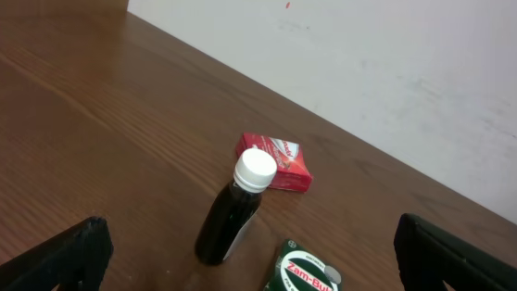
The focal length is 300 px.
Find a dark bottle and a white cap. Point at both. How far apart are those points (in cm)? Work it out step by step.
Dark bottle: pixel (236, 204), depth ~ 22.9 cm
White cap: pixel (255, 170), depth ~ 21.9 cm
Gap across the image ~ 3.0 cm
Depth gap = 22.9 - 21.9 = 1.0 cm
Straight-line distance = sqrt(gap across the image**2 + depth gap**2) = sqrt(3.0**2 + 1.0**2) = 3.2 cm
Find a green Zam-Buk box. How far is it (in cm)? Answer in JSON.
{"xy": [302, 272], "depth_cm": 26.4}
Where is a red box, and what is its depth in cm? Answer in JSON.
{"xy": [294, 178], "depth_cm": 37.6}
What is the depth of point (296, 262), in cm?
27.2
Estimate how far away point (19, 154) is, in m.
0.288
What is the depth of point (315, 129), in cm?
57.6
